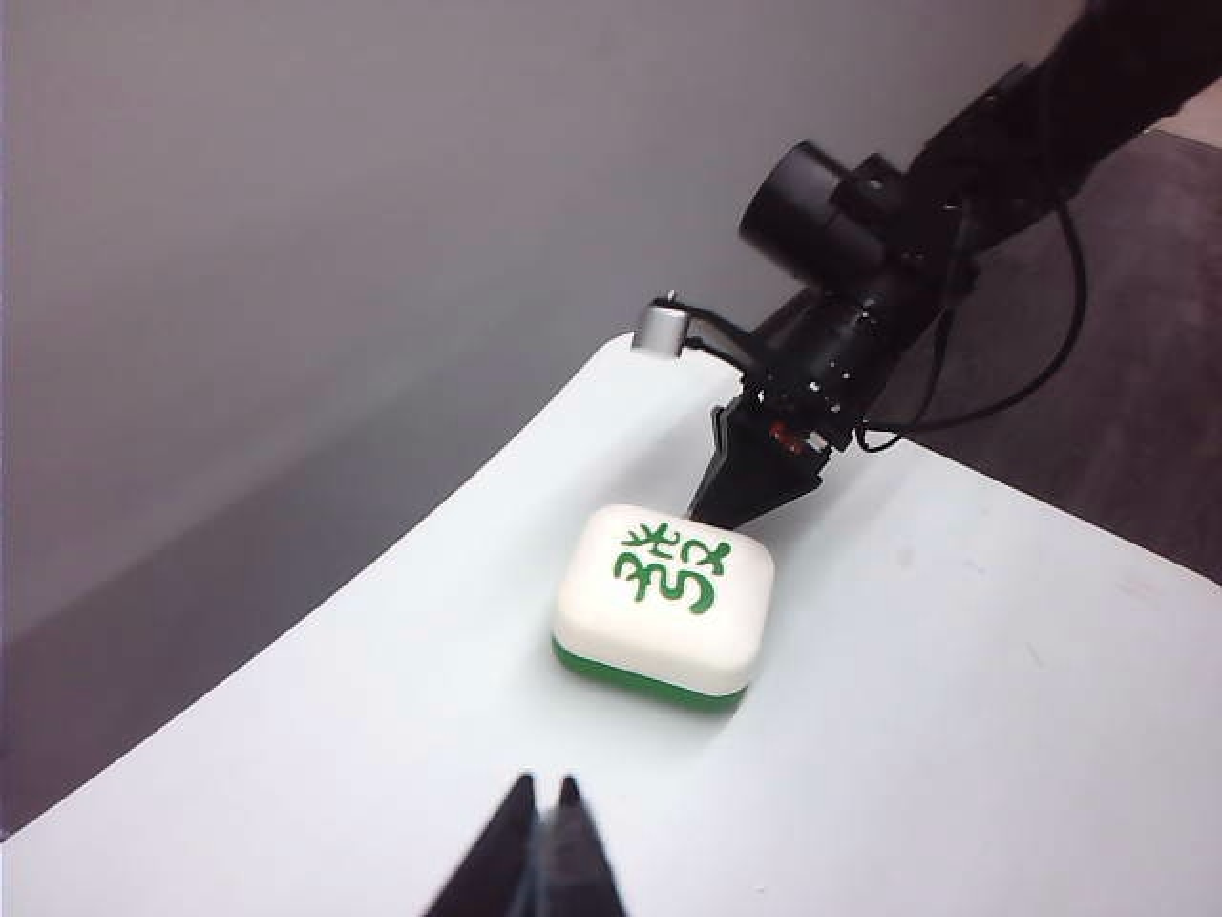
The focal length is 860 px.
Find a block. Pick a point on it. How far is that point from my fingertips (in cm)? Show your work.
Where the fingertips would meet: pixel (542, 808), depth: about 9.5 cm
Block: pixel (663, 597), depth: about 43.1 cm
Ahead = object depth - fingertip depth = 43.1 - 9.5 = 33.6 cm
Right of the fingertips: about 2.7 cm
Down from the fingertips: about 3.0 cm
Distance = sqrt(ahead^2 + right^2 + down^2) = sqrt(33.6^2 + 2.7^2 + 3.0^2) = 33.8 cm
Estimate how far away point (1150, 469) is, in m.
1.69
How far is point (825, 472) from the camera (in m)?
0.58
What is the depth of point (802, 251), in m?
0.47
